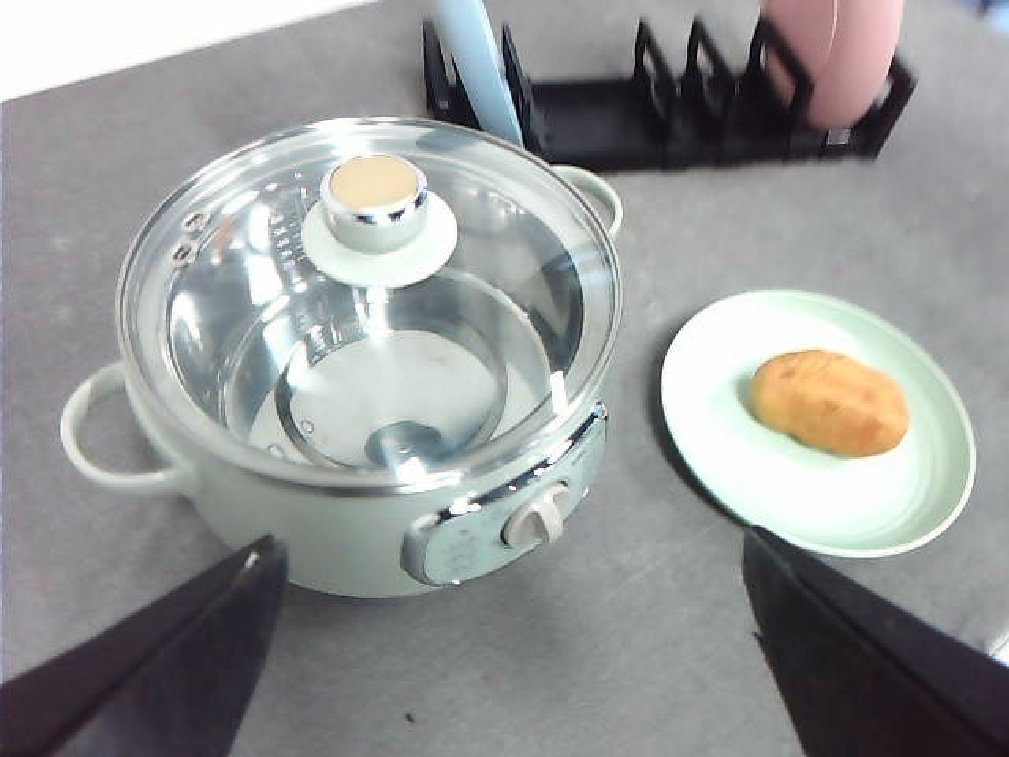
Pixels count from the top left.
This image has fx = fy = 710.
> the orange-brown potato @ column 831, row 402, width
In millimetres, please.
62 mm
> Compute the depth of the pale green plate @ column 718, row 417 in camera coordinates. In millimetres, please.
488 mm
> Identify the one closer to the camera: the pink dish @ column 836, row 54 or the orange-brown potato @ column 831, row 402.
the orange-brown potato
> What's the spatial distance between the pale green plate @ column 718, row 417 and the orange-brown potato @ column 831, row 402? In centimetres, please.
7.5 cm
